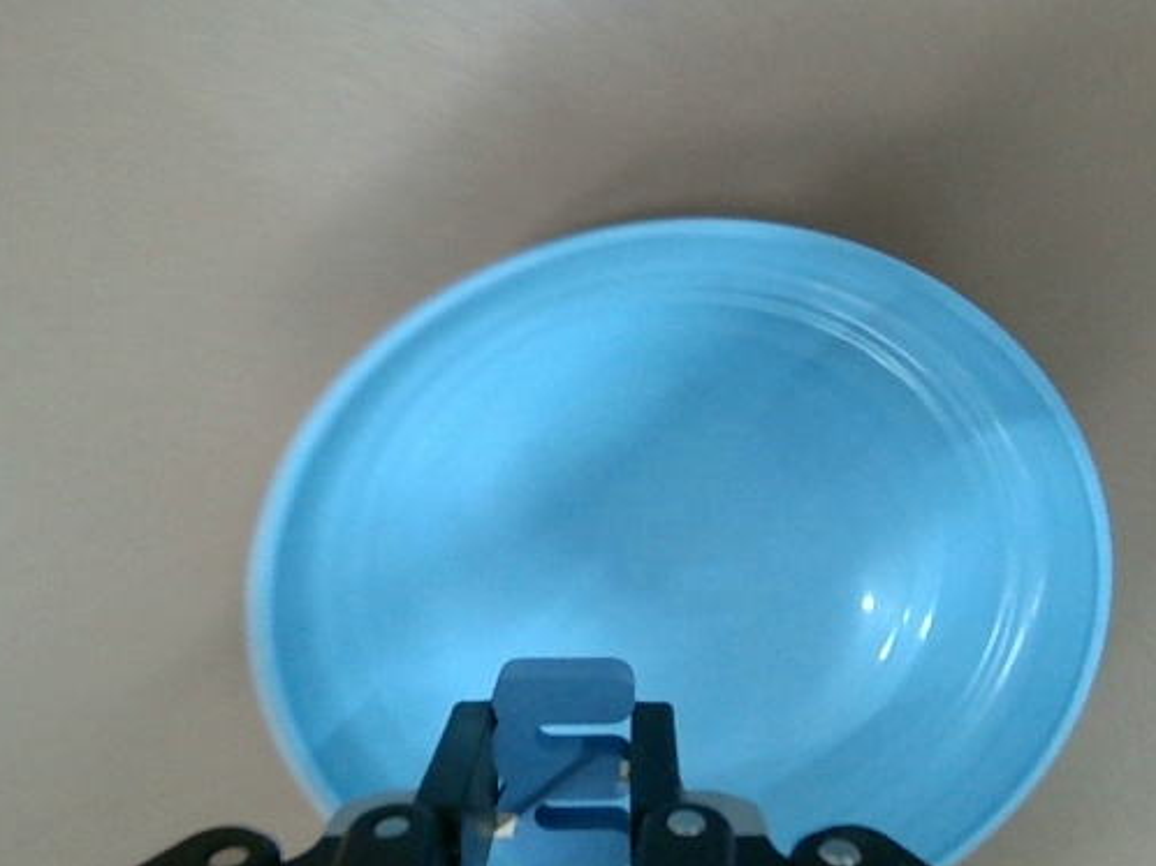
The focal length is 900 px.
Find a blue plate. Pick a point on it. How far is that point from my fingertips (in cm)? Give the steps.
Where the fingertips would meet: pixel (560, 754), depth ≈ 16.4 cm
Blue plate: pixel (679, 522), depth ≈ 21.7 cm
Ahead = object depth - fingertip depth = 21.7 - 16.4 = 5.3 cm
Right of the fingertips ≈ 2.6 cm
Down from the fingertips ≈ -3.6 cm
Distance = sqrt(ahead^2 + right^2 + down^2) = sqrt(5.3^2 + 2.6^2 + (-3.6)^2) = 6.9 cm
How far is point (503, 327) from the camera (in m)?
0.194
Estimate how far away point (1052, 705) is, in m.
0.219
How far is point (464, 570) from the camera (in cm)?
22.0
